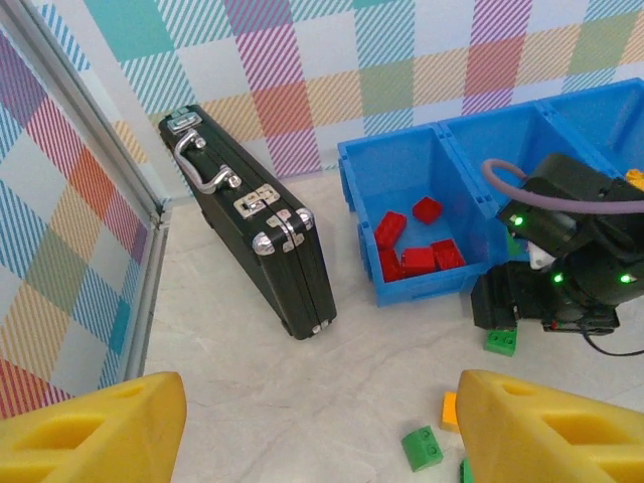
* **distance camera to the point at (391, 290):** 48.1 centimetres
* **the black case at pixel (252, 236) depth (from camera):** 36.5 centimetres
* **the point at (621, 90) depth from viewpoint:** 57.0 centimetres
* **nearest pick (the point at (16, 46), the point at (534, 462)):** the point at (534, 462)
* **farther from viewpoint the point at (410, 311) vs the point at (349, 120):** the point at (349, 120)
* **depth reading for the point at (187, 354):** 53.6 centimetres
* **3D distance between the point at (534, 462) and the point at (621, 90):** 70.2 centimetres
